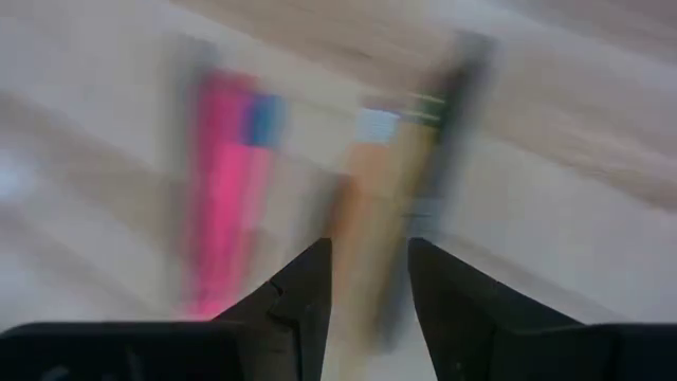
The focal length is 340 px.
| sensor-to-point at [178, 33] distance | 6.8 inches. |
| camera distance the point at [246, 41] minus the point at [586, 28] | 1.6 inches. |
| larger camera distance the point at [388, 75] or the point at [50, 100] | The point at [50, 100]. |
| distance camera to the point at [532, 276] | 5.7 inches. |
